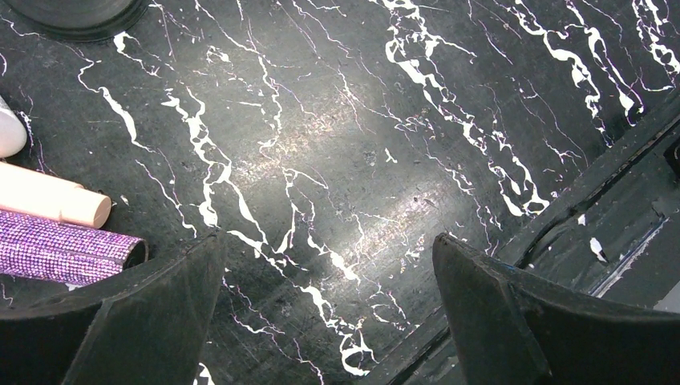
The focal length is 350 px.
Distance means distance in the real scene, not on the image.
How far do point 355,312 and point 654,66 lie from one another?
0.41 m

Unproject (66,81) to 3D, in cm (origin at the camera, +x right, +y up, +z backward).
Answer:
(-20.8, 8.9, -26.6)

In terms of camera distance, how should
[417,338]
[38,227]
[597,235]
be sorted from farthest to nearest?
[597,235] → [417,338] → [38,227]

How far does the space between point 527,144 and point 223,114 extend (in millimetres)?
284

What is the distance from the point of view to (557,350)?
0.221 feet

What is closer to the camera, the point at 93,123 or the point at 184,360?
the point at 184,360

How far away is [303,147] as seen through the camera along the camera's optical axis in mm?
295

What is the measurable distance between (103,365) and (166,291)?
0.03 meters

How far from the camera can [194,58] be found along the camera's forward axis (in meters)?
0.28

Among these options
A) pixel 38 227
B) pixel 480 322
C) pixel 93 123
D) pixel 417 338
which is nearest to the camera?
pixel 480 322

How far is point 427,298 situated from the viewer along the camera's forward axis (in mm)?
304

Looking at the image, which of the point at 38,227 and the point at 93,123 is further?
the point at 93,123

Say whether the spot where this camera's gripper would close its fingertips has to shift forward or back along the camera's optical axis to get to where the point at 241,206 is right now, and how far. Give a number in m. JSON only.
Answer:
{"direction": "forward", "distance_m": 0.133}

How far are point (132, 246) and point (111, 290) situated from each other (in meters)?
0.17

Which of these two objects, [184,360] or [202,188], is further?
[202,188]

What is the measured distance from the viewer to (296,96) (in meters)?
0.30

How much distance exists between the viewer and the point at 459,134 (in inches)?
12.69

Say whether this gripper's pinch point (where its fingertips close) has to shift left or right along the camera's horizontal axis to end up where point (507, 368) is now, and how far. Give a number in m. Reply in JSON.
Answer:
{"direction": "right", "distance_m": 0.046}

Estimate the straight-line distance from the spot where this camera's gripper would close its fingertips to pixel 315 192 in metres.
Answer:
0.15

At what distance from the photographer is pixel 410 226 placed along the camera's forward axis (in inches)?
12.06

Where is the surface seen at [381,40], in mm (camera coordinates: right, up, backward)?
(44, 142, -316)

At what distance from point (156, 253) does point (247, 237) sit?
0.07 metres

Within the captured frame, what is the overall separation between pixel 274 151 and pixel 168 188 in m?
0.09

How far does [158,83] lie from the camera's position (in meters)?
0.28

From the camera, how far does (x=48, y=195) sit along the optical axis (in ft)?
0.77

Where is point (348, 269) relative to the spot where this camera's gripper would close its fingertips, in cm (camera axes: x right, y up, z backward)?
(1.5, -4.5, -14.4)

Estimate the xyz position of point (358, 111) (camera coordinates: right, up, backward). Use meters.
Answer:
(0.022, 0.074, -0.306)
